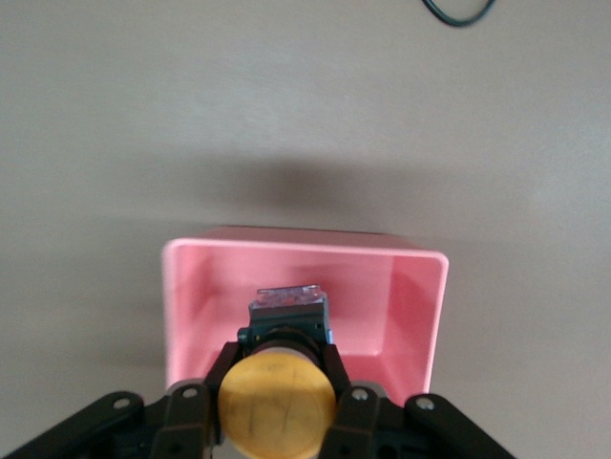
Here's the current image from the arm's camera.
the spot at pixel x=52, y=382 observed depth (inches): 10.5
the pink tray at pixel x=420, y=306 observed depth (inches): 8.6
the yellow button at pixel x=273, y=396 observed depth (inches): 4.6
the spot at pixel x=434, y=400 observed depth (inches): 4.4
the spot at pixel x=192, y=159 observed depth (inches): 9.5
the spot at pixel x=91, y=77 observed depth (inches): 8.9
